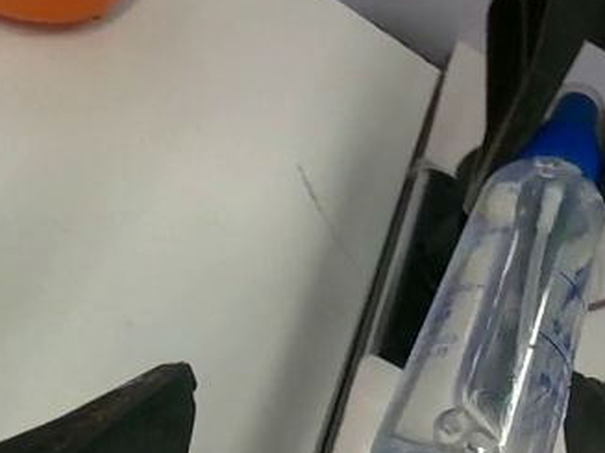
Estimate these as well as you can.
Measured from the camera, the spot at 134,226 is 49 centimeters away.
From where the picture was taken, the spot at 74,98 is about 52 centimeters away.
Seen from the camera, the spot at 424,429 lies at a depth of 12 centimeters.
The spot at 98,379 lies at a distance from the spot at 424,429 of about 34 centimeters.
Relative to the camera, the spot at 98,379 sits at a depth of 42 centimeters.
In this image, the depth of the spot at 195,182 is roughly 53 centimeters.
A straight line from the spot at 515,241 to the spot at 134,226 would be 37 centimeters long.
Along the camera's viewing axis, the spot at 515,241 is 15 centimeters out.
